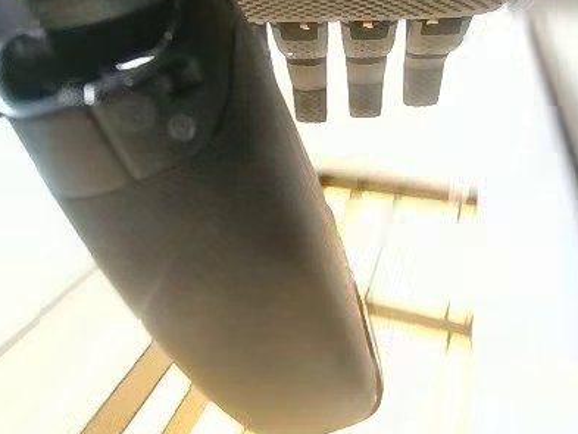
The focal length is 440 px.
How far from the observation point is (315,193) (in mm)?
75

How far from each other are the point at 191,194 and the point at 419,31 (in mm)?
100

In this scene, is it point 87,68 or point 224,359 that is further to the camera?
point 224,359

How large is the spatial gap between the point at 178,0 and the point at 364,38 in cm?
9.3

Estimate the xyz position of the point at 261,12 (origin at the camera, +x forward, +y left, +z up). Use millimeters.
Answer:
(86, 5, 40)

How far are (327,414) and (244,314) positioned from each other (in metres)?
0.034

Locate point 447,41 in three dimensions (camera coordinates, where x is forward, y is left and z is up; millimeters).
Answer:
(130, -48, 53)

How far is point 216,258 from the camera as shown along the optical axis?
0.218 feet

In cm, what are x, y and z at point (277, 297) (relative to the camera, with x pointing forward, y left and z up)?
(7.2, 0.2, -1.3)

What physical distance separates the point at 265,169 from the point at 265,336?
0.029m

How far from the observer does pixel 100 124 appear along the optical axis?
5.5 centimetres

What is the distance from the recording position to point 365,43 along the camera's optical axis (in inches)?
5.40

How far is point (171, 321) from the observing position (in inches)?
2.94

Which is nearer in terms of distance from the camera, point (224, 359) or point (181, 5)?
point (181, 5)

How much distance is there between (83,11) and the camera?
0.174ft

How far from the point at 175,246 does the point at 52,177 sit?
0.018 m

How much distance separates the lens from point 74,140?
2.21 inches

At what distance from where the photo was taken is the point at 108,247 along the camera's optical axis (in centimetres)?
6.7

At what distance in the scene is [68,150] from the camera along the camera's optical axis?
2.25 inches

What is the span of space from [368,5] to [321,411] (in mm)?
82
